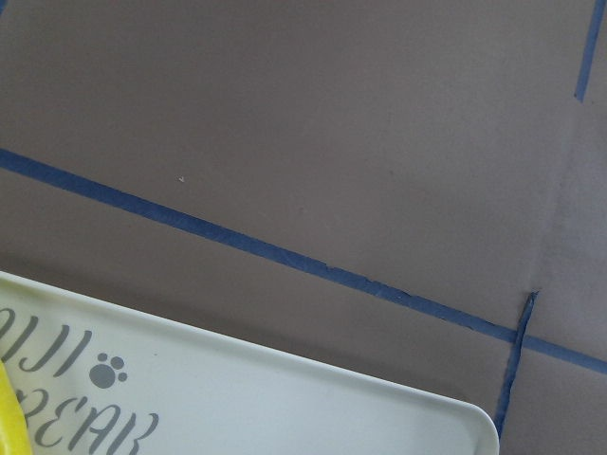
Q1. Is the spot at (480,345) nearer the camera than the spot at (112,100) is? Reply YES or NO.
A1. NO

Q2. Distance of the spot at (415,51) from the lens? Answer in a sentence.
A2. Measured from the camera, the spot at (415,51) is 12.7 in away.

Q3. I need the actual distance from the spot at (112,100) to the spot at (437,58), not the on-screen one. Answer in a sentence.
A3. The straight-line distance between the spot at (112,100) and the spot at (437,58) is 9.0 in.

